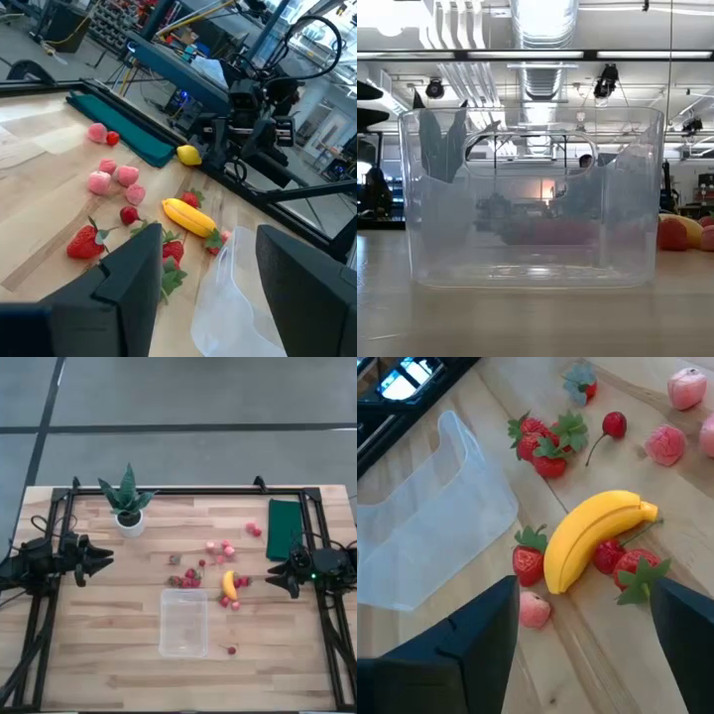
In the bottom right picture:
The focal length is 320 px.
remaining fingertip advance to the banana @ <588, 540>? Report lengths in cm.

12

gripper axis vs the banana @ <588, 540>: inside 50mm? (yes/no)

yes

